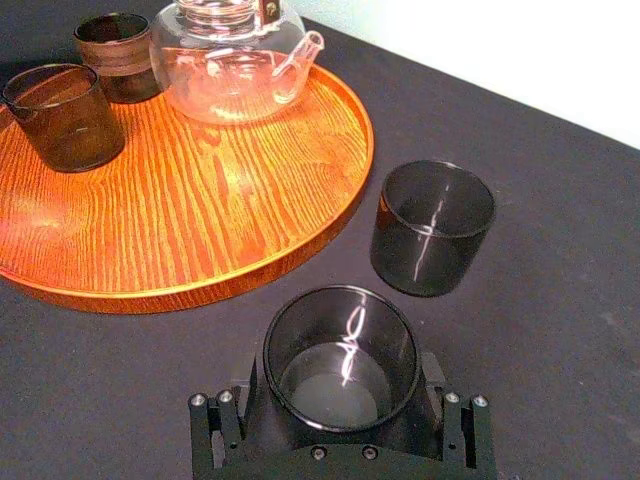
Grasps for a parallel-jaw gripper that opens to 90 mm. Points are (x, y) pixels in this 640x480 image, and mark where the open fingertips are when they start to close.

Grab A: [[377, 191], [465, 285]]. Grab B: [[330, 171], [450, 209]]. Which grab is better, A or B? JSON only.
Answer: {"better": "A", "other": "finger_hits_object"}

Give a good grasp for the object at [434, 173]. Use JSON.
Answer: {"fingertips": [[361, 210], [498, 251]]}

